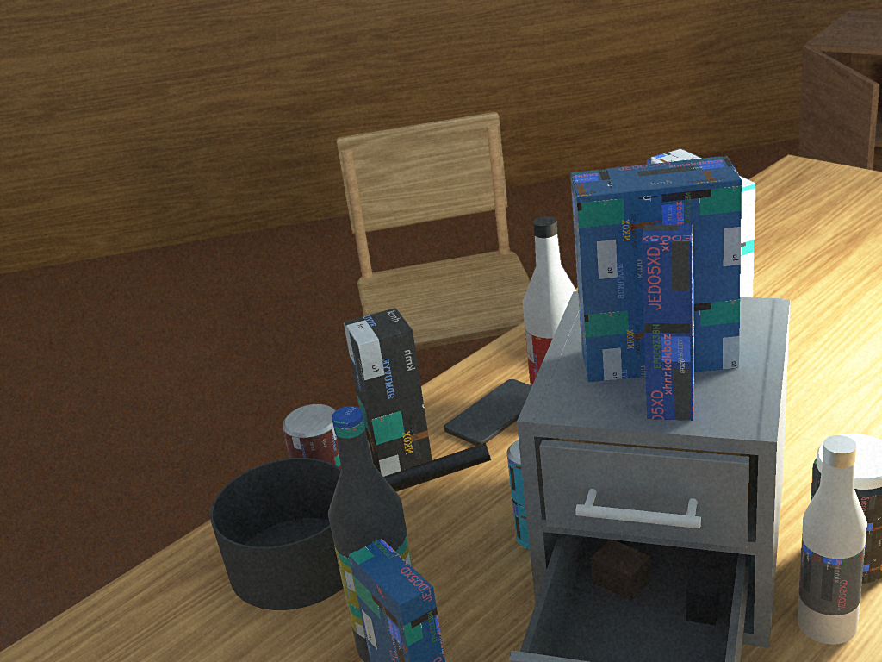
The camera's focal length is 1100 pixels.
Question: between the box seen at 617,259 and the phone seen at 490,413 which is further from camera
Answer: the phone

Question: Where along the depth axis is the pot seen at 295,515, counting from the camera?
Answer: 142 cm

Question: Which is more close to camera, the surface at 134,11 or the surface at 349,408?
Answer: the surface at 349,408

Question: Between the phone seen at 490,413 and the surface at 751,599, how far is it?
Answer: 50 cm

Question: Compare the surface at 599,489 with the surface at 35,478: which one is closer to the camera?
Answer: the surface at 599,489

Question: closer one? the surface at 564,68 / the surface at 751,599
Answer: the surface at 751,599

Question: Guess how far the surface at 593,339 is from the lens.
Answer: 112 cm

